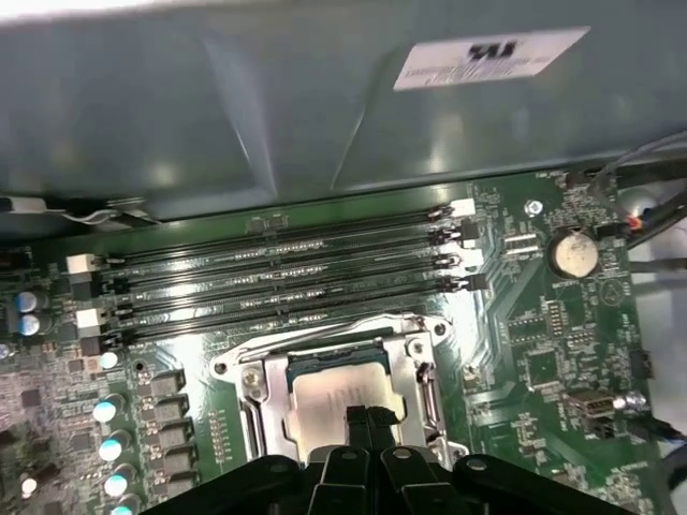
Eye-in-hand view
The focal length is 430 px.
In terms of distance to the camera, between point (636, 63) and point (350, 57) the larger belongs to point (636, 63).
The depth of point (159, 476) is 171 mm.
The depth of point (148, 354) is 173 mm.
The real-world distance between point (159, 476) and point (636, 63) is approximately 205 mm.
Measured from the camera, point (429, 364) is 180 mm away.
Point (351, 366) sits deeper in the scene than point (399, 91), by 91 mm.
